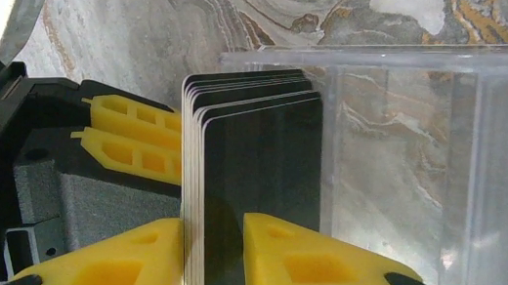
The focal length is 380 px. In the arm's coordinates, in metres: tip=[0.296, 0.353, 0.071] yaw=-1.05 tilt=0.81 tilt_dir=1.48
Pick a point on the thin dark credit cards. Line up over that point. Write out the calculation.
Thin dark credit cards: pixel (265, 148)
Going straight down, the gripper lands at: (212, 233)
Error right in the image ≈ 0.006 m
Error up in the image ≈ 0.019 m
Image right, in the arm's axes = (cos(yaw), sin(yaw)) = (cos(-1.05), sin(-1.05)) = (0.498, -0.867)
Image up, in the arm's axes = (-sin(yaw), cos(yaw)) = (0.867, 0.498)
Move = error right × image right + error up × image up = 0.006 × (0.498, -0.867) + 0.019 × (0.867, 0.498) = (0.019, 0.004) m
Goal = tip + move = (0.296, 0.353) + (0.019, 0.004) = (0.315, 0.357) m
Length of the move = √(0.019² + 0.004²) = 0.019 m
Lined up before the move (within 0.02 m)? 0.019 < 0.02, so yes
